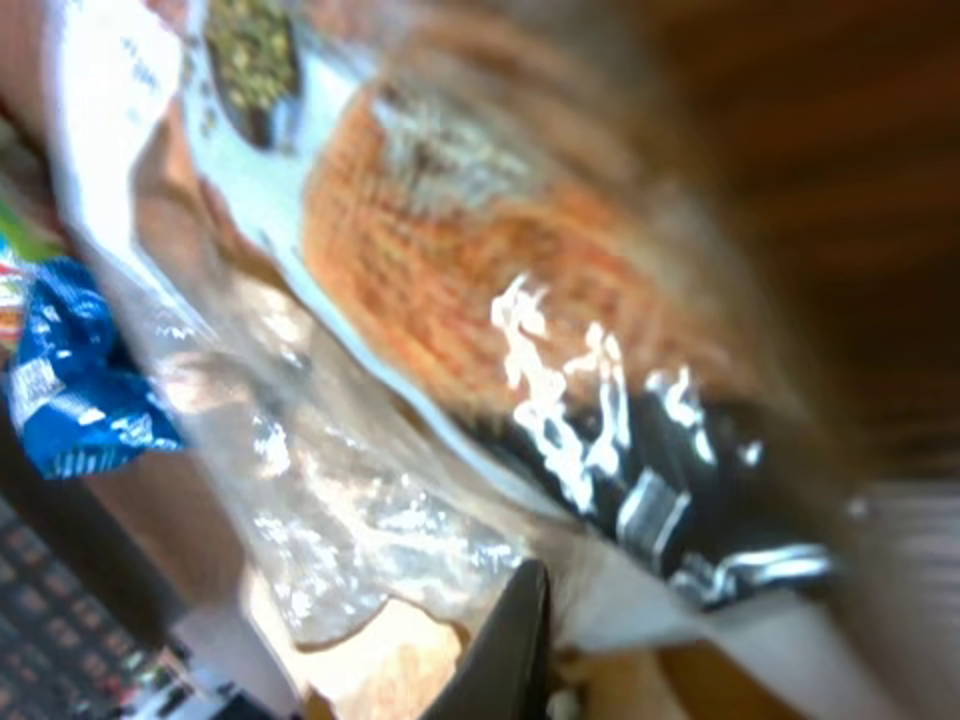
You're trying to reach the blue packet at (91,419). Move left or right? I'd say left.
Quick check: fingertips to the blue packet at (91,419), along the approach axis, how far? Approx. 0.079 metres.
